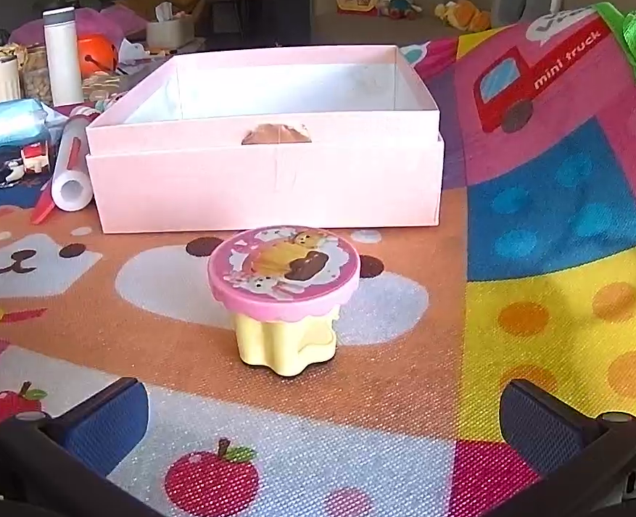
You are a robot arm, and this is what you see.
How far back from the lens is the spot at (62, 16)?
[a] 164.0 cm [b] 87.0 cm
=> [b] 87.0 cm
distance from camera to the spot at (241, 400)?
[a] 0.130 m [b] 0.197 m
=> [b] 0.197 m
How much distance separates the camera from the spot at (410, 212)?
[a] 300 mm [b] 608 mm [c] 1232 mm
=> [a] 300 mm
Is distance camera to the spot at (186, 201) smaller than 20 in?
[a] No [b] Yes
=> [b] Yes
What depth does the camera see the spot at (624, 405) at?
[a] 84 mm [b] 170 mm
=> [b] 170 mm
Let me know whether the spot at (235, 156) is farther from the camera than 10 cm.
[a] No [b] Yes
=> [b] Yes
